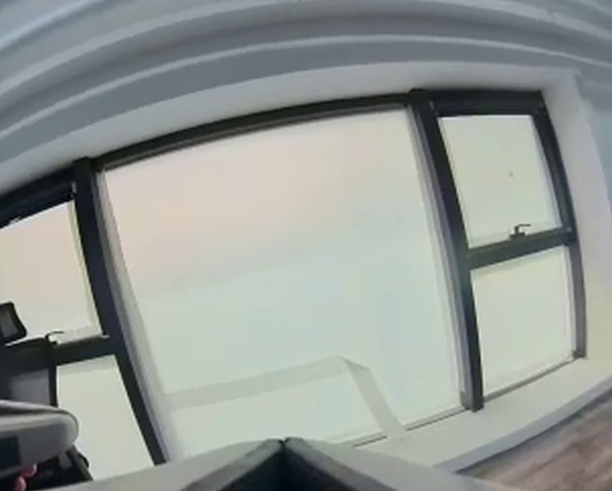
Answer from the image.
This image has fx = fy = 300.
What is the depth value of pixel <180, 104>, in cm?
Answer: 113 cm
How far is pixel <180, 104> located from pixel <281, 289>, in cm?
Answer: 92 cm
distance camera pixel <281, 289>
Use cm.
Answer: 141 cm
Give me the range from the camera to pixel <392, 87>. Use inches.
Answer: 57 in
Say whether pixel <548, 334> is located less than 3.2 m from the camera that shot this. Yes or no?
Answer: Yes
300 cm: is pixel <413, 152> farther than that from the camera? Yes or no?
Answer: No
